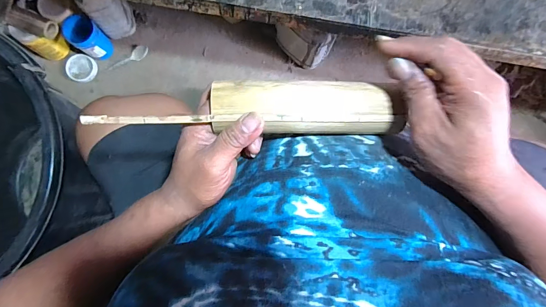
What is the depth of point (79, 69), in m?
1.03
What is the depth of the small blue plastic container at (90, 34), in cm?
99.4
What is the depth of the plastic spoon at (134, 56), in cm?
105.4
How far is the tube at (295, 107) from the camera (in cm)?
31.9
